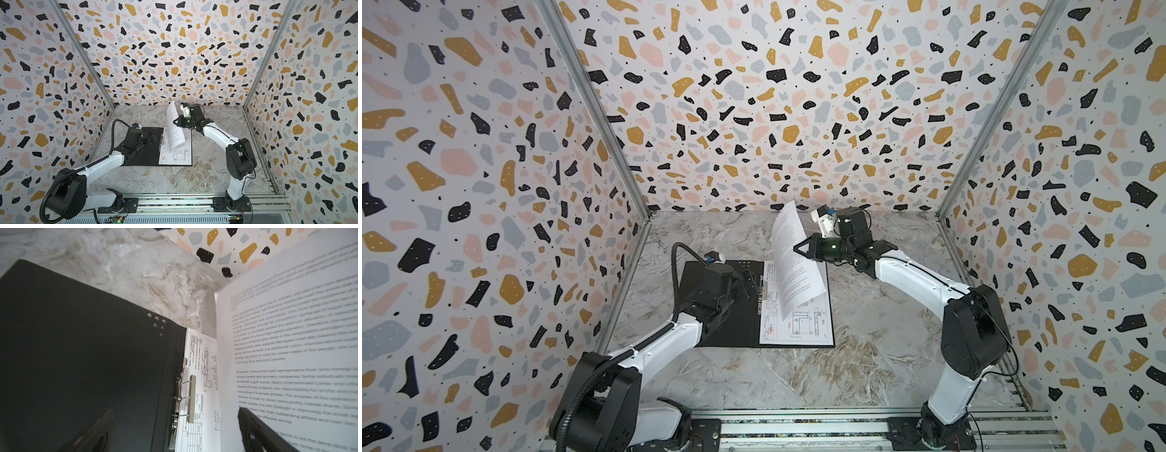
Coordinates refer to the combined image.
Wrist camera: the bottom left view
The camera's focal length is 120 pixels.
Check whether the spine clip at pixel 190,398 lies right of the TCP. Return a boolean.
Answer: True
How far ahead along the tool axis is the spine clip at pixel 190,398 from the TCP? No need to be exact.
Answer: 3 in
